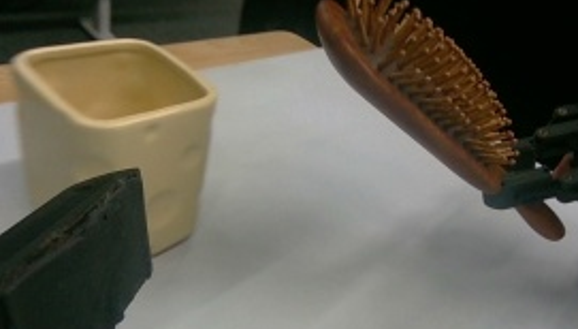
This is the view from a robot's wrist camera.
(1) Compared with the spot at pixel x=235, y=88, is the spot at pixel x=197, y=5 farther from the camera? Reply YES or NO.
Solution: YES
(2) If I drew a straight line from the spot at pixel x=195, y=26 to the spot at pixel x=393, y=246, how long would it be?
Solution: ~193.8cm
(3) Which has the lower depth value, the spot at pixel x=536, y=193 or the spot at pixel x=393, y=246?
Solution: the spot at pixel x=536, y=193
